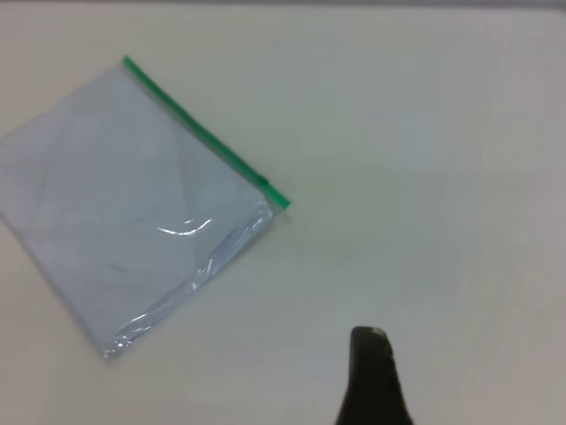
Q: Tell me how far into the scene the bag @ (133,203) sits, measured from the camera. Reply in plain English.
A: I'd estimate 23.1 inches.
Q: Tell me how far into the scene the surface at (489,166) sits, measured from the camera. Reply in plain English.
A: I'd estimate 22.5 inches.
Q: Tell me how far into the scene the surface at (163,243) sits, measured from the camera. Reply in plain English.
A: I'd estimate 22.1 inches.
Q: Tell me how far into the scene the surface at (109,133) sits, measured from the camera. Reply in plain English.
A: I'd estimate 25.0 inches.
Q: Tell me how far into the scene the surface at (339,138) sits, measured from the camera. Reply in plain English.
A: I'd estimate 23.8 inches.
